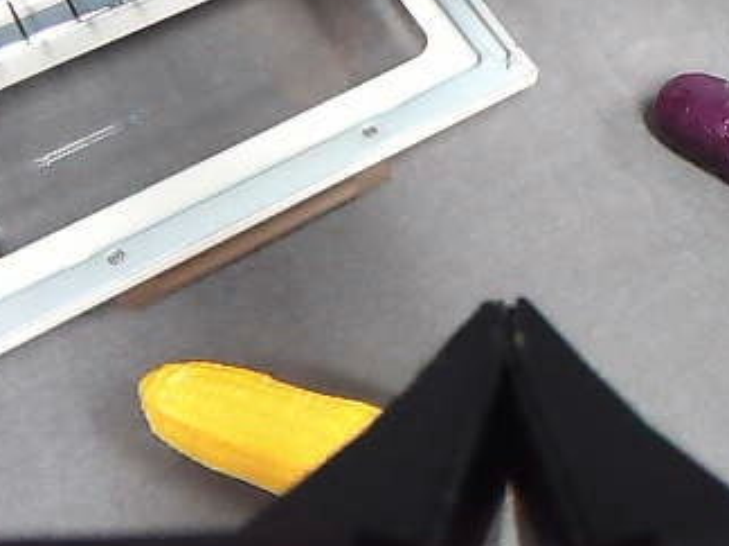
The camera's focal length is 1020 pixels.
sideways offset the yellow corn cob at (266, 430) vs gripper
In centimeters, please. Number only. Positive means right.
-9.5
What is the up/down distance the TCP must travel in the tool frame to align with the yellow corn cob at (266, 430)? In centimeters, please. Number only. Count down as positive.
18.4
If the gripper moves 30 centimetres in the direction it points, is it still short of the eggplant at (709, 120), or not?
yes
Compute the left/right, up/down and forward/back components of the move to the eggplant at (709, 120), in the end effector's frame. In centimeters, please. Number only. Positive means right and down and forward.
[9.8, 10.0, 36.2]
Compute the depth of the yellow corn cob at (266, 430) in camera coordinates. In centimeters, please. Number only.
40.5
